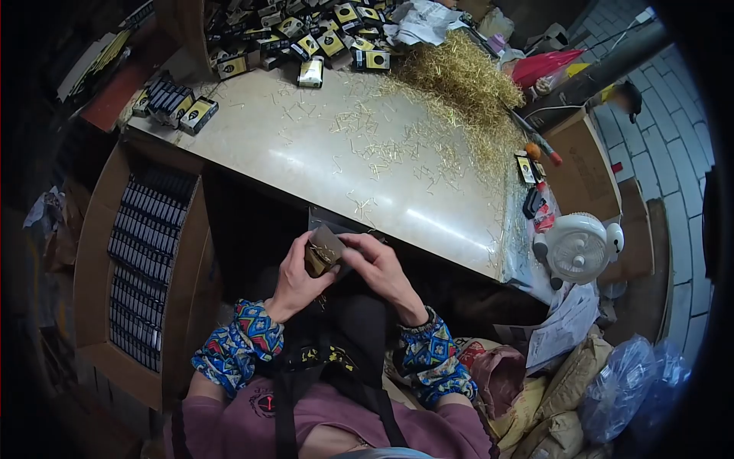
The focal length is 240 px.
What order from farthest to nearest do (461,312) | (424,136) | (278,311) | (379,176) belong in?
(461,312), (424,136), (379,176), (278,311)

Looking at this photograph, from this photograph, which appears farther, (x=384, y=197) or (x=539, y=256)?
(x=539, y=256)

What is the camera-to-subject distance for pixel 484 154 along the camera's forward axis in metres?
0.550

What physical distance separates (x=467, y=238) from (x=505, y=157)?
31.7 cm

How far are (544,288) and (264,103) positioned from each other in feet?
2.853

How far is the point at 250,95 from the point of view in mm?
404

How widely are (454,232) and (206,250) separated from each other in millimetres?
595

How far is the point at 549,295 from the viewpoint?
0.532 meters

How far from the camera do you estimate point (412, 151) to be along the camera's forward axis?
18.94 inches

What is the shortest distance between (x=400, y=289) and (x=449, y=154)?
0.349 meters

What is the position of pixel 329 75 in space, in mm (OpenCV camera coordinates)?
(-75, -347, 465)

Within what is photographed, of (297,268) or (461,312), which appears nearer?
(297,268)

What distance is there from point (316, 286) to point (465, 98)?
582 millimetres

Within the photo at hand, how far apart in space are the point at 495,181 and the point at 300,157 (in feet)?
1.586

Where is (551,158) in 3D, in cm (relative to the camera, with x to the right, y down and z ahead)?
(42.8, -14.9, 38.6)

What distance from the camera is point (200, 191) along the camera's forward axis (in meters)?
0.399

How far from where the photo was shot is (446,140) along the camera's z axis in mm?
519

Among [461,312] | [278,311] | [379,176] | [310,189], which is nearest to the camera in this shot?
[278,311]

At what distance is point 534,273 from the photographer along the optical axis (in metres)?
0.528

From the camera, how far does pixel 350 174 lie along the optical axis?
42.8 centimetres

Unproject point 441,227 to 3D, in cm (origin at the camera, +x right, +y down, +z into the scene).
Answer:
(16.1, 0.5, 46.0)

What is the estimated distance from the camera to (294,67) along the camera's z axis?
438 mm

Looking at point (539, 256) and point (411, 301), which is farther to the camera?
point (539, 256)
